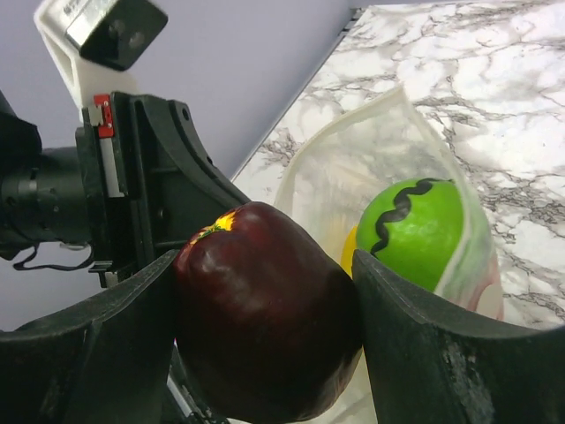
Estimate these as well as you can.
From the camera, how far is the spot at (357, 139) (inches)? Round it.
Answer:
8 inches
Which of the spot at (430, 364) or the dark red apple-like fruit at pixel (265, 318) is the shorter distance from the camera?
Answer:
The spot at (430, 364)
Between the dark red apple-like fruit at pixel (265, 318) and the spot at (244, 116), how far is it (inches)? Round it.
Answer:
23 inches
